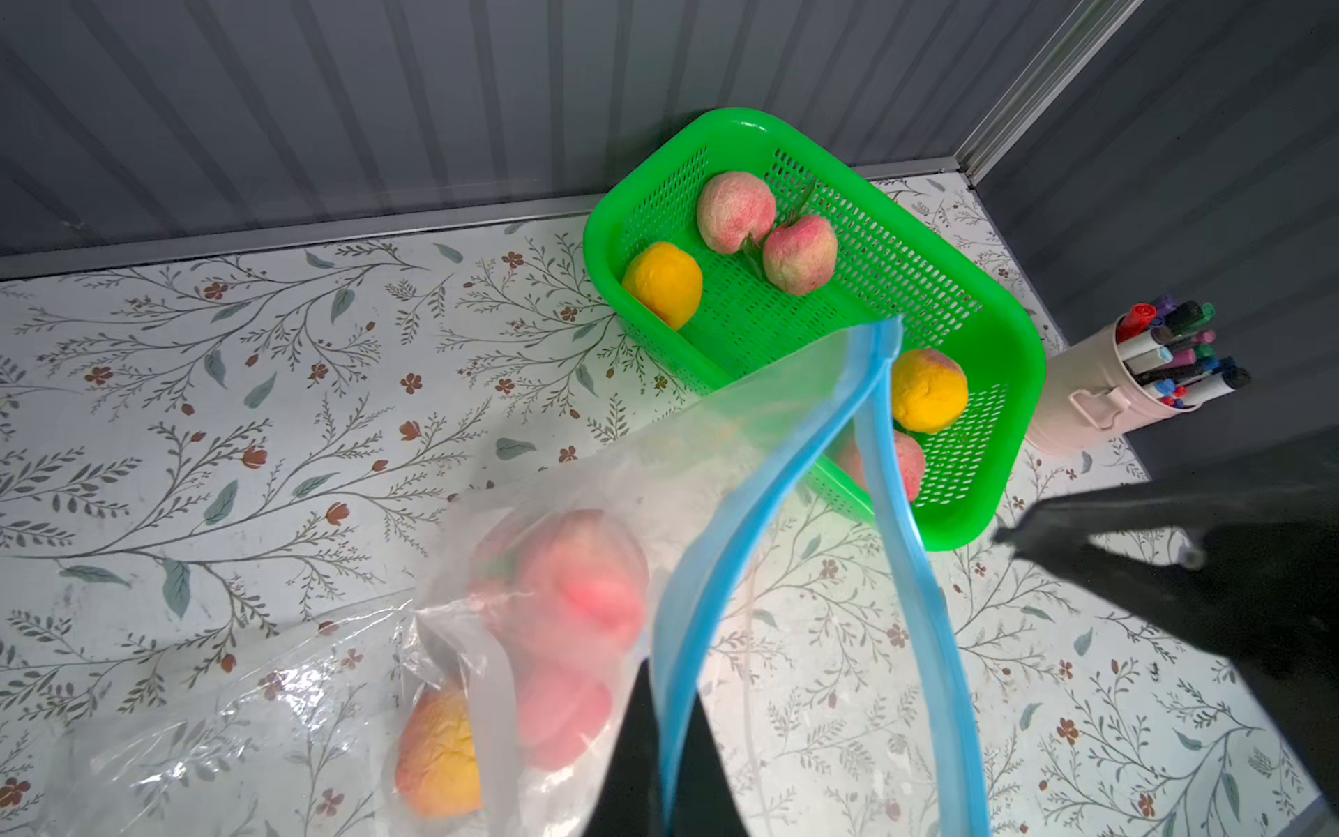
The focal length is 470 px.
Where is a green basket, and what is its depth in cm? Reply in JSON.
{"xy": [904, 274], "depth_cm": 46.1}
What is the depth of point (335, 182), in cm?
40.6
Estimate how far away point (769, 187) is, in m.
0.472
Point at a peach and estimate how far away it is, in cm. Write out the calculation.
Location: (736, 204)
Opposite edges: (698, 226), (771, 194)
Size in the image = sqrt((771 - 698)^2 + (226 - 194)^2) = 80 px
Actual size: about 7.4 cm
Depth = focal length * actual size / size in the image = 470 * 7.4 / 80 = 43.5 cm
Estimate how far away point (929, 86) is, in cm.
54.4
